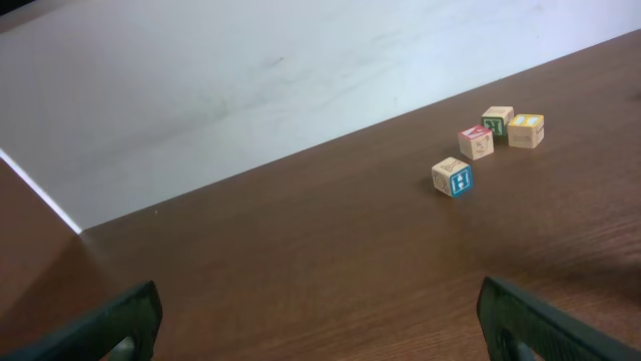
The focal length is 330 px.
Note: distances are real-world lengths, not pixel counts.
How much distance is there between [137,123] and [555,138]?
2.144 feet

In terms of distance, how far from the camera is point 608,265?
0.247 meters

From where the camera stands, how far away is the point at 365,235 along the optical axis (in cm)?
37.0

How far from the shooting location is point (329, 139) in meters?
0.625

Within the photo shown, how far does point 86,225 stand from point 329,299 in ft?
2.049

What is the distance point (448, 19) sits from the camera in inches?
21.06

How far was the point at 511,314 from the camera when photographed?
0.256ft

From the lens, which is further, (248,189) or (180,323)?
(248,189)

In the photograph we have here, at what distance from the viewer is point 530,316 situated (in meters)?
0.072

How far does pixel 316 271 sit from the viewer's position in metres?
0.350

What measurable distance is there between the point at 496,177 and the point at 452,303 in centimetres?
17.8

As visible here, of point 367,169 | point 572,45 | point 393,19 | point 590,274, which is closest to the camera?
point 590,274

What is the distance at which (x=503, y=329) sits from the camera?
81mm

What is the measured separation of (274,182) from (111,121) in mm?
319

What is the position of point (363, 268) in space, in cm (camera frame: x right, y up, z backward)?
(4.2, -8.8, -33.1)

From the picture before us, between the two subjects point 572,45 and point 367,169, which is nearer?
point 367,169

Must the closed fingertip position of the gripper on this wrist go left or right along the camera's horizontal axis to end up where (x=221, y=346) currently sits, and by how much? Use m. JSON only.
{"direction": "left", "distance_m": 0.095}

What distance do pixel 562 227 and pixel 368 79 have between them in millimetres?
385

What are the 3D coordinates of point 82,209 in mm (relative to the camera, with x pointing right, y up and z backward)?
(-492, -57, -662)

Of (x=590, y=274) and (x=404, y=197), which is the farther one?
(x=404, y=197)

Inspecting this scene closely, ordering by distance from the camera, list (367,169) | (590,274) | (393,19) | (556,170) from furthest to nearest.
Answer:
(393,19) > (367,169) > (556,170) > (590,274)

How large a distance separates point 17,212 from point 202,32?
1.584 ft

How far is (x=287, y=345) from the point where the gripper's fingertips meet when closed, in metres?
0.223

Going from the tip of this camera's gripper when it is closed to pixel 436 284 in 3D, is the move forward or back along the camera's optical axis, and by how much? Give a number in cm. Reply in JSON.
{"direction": "forward", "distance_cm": 19.1}

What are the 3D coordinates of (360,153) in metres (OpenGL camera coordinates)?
(0.063, 0.046, -0.540)

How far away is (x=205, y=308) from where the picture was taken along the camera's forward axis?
1.186 ft

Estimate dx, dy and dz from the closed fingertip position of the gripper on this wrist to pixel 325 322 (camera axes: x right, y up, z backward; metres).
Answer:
(0.004, -0.093, -0.198)
